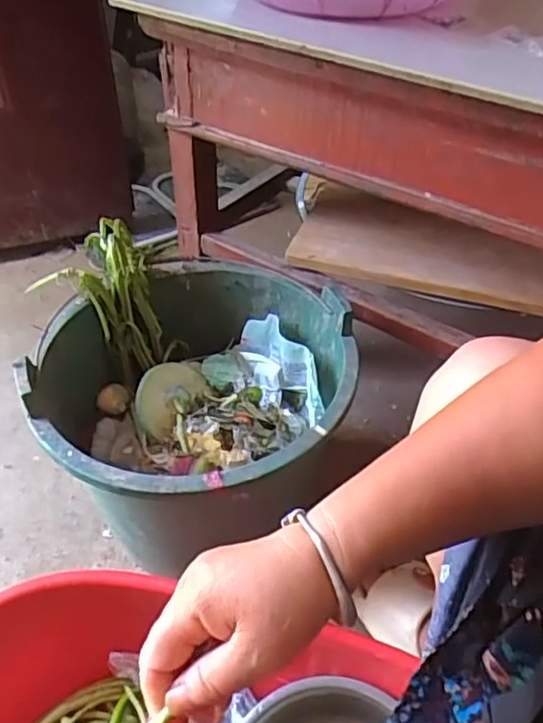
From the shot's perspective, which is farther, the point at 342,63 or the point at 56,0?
the point at 56,0

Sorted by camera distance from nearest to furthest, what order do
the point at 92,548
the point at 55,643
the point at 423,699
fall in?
the point at 423,699 < the point at 55,643 < the point at 92,548

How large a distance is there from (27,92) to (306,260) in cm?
69.9

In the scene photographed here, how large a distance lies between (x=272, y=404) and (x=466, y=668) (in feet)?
1.38

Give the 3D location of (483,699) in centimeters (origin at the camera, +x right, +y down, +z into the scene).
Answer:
(15.8, 24.9, 46.1)

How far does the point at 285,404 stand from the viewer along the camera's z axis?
0.84m

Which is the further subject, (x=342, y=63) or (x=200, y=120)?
(x=200, y=120)

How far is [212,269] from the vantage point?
820 millimetres

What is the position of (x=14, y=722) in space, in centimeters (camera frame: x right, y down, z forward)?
(-24.3, 34.3, 62.5)

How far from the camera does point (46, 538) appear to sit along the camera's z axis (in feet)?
2.88

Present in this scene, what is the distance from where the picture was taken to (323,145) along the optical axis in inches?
25.98

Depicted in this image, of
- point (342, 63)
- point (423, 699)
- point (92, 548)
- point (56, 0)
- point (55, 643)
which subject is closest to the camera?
point (423, 699)

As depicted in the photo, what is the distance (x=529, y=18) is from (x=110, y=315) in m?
0.64

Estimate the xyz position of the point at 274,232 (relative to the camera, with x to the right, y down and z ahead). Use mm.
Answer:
(9, -314, 1475)

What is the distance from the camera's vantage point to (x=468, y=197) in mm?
599

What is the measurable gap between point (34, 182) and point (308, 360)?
0.81 m

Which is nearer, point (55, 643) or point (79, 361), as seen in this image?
point (55, 643)

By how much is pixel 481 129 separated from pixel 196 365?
0.48 meters

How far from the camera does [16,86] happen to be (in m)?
1.14

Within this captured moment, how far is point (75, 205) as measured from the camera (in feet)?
4.38

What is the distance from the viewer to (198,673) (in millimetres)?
324

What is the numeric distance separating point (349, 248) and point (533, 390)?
0.51 metres

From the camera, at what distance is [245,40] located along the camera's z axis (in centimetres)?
62.5
